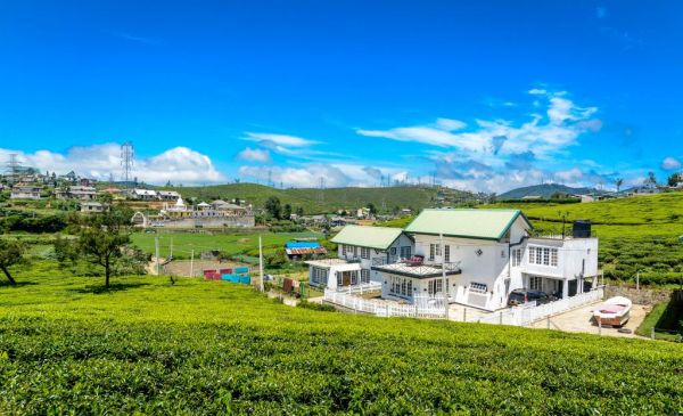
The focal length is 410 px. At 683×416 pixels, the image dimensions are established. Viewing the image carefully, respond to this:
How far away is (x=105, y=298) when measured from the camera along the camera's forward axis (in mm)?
27562

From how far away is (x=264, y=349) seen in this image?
38.3 feet

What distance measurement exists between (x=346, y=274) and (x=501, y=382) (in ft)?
89.5

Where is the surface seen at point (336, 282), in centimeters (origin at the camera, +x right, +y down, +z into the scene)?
(-45, 647, 3600)

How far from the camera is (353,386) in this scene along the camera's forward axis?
890cm

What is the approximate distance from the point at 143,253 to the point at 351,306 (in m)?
52.5

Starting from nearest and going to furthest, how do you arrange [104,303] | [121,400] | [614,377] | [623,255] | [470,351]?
[121,400] < [614,377] < [470,351] < [104,303] < [623,255]

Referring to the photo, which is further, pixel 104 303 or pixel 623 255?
pixel 623 255

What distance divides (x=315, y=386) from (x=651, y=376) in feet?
27.7

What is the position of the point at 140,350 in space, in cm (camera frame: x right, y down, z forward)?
(-529, 375, 1084)

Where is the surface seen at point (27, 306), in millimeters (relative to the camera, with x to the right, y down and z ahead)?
(-17062, 5326, 22391)

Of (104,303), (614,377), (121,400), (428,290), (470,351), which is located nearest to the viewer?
(121,400)

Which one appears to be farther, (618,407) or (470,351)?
(470,351)

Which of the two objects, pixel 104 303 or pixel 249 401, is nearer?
pixel 249 401

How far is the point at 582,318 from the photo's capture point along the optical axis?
991 inches

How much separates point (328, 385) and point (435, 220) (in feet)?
83.9

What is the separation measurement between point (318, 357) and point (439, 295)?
19463 mm

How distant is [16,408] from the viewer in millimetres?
7352

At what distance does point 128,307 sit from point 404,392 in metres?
18.3

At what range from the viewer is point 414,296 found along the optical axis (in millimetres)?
27578

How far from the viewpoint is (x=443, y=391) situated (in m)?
8.64

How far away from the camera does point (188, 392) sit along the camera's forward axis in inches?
338

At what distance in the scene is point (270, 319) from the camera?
17.5 meters
